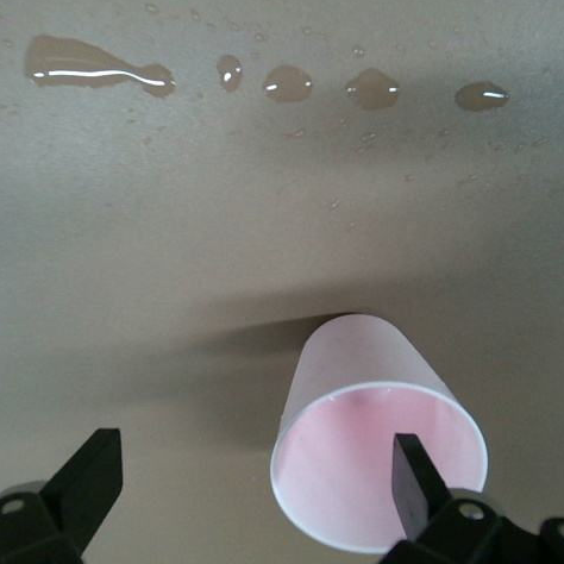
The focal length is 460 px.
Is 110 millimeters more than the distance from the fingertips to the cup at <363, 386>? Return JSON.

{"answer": true}

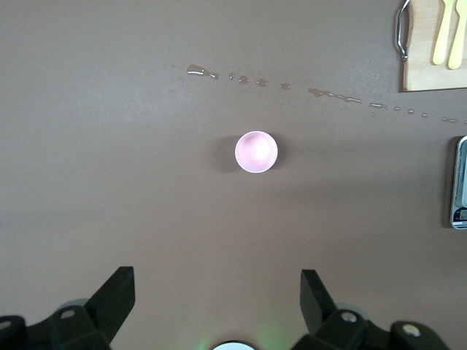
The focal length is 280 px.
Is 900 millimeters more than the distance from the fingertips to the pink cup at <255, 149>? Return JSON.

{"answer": true}

